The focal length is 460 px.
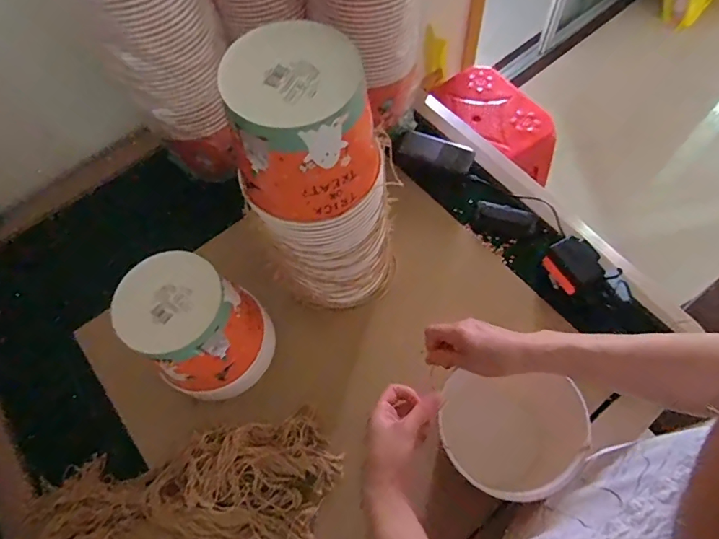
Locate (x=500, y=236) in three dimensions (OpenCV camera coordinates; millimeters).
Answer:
(232, -54, 744)

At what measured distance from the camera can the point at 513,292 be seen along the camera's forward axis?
716mm

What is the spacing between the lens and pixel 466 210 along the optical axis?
767mm

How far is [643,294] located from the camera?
682 mm

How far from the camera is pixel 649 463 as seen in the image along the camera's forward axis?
13.99 inches

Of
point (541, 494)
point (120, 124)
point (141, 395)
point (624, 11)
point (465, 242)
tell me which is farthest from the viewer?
point (624, 11)

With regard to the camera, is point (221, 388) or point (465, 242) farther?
point (465, 242)

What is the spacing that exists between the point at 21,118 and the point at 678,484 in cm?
101.3

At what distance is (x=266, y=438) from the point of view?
1.919ft

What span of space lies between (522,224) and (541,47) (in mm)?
1510

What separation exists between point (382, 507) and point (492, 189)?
539mm

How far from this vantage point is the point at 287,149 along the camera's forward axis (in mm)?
411

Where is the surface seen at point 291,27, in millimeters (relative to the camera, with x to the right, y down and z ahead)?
(-63, -224, 433)

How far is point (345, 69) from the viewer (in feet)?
1.369

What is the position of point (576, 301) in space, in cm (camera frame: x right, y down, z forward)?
(32.0, 4.8, 66.1)

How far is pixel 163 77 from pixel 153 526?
55.9cm

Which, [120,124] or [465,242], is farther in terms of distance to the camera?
[120,124]

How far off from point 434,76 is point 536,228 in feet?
2.061

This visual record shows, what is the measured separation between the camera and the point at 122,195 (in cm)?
77.5

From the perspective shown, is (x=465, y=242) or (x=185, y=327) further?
(x=465, y=242)

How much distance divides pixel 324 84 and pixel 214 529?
50.5 centimetres

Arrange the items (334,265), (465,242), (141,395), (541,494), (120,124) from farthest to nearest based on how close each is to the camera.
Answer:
(120,124) > (465,242) > (141,395) > (334,265) > (541,494)

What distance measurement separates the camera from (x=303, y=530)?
1.843 feet
